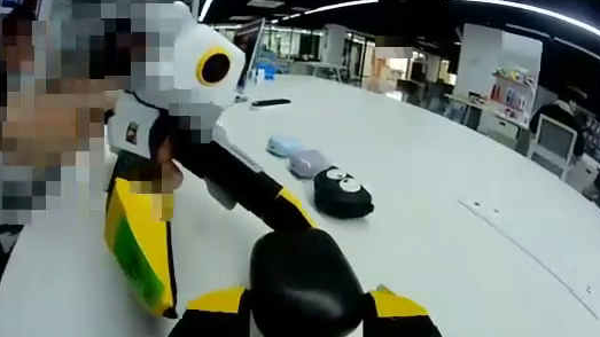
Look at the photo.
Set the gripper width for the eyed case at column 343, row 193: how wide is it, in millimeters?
Just about 58 millimeters.

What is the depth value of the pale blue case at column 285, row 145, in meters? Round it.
Approximately 0.35 meters.

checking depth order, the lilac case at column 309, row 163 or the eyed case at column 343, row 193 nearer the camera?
Looks like the eyed case.

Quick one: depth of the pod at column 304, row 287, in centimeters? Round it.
Somewhere near 10 centimeters.

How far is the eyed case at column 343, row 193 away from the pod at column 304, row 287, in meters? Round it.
About 0.14 meters apart.

